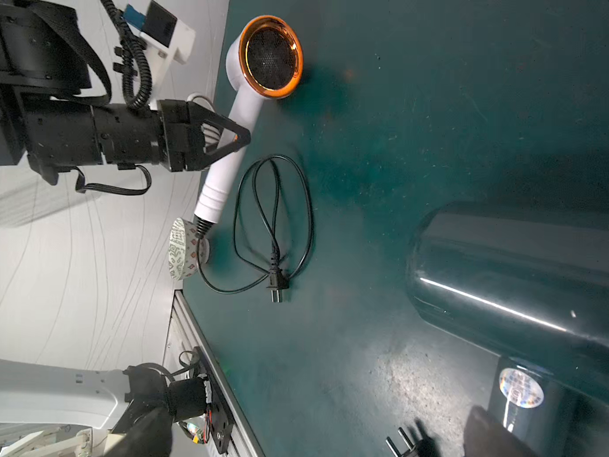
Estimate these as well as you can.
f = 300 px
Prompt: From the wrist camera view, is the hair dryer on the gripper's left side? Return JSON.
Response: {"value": true}

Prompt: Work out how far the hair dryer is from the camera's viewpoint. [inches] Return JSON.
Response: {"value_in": 15.3}

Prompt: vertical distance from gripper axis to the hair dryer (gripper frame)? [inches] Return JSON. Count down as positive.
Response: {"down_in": -4.9}

